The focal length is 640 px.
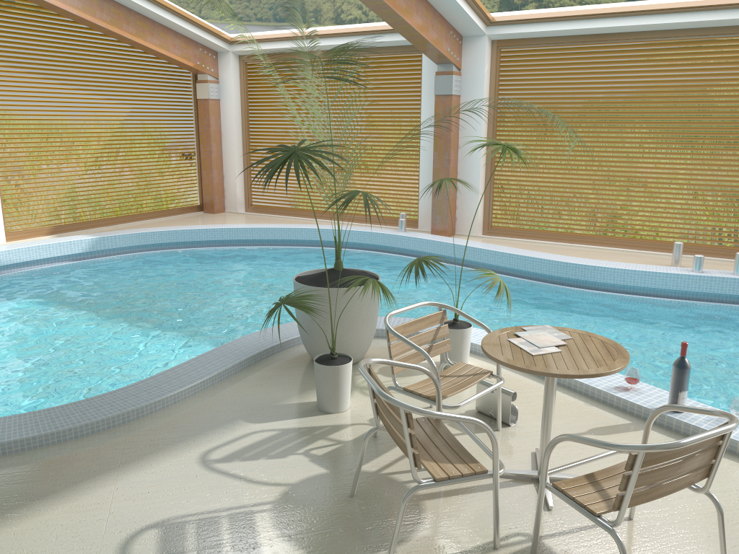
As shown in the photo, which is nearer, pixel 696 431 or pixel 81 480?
pixel 81 480

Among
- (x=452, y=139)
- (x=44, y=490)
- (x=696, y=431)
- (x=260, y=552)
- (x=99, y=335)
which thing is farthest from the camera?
(x=452, y=139)

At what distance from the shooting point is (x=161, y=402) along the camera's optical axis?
13.3 feet

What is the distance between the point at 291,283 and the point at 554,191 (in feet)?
14.6

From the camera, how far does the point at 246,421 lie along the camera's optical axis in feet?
12.9

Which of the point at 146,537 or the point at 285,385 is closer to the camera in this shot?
the point at 146,537

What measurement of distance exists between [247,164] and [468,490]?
1042 centimetres

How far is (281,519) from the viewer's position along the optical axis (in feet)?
9.71

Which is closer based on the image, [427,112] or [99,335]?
[99,335]

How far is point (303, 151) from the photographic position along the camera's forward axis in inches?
137

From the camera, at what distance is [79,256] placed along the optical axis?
31.4 ft

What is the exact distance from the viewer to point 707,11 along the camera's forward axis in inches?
318

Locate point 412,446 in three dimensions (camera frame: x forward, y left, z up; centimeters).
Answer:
(258, -17, -69)

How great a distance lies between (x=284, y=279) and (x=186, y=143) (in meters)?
10.0

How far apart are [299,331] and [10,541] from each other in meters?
2.40

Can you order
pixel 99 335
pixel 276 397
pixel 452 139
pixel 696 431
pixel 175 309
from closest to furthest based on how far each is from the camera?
1. pixel 696 431
2. pixel 276 397
3. pixel 99 335
4. pixel 175 309
5. pixel 452 139

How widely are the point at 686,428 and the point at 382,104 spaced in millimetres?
8487

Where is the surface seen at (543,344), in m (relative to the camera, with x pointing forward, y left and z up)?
(3.16, -0.86, -0.33)

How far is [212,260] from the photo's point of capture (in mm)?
9679

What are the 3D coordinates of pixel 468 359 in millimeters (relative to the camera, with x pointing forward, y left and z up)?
(4779, -736, -617)

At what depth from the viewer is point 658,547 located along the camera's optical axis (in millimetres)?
2784

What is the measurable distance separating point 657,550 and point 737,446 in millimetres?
1153

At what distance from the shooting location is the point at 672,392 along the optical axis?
389cm
